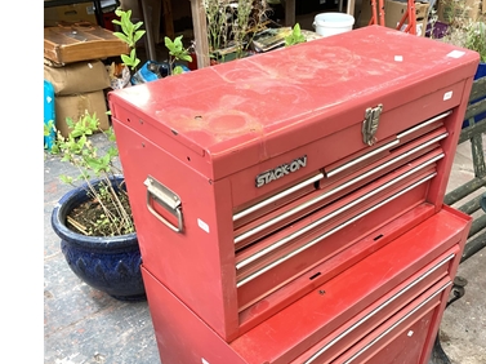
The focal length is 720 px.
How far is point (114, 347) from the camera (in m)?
2.019
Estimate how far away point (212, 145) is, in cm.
104.8
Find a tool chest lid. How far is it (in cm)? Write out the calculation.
Position in the image: (290, 93)
Opposite edges: (117, 119), (476, 54)
Size in the image = sqrt((476 - 117)^2 + (119 - 54)^2) = 365 px
Actual size ≈ 60.8 cm
Depth = focal length * actual size / size in the image = 720 * 60.8 / 365 = 119.9 cm
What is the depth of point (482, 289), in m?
2.306
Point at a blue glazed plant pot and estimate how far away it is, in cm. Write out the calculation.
Position in the image: (99, 253)
Opposite edges: (57, 204), (139, 300)
Size in the image = sqrt((139 - 57)^2 + (300 - 204)^2) = 126 px
Actual size ≈ 35.0 cm
Depth = focal length * actual size / size in the image = 720 * 35.0 / 126 = 200.0 cm
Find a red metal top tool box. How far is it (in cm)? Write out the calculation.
Position in the image: (288, 165)
Opposite edges: (141, 238), (473, 72)
Size in the image = sqrt((473 - 141)^2 + (238 - 72)^2) = 371 px
Actual size ≈ 63.1 cm
Depth = focal length * actual size / size in the image = 720 * 63.1 / 371 = 122.5 cm
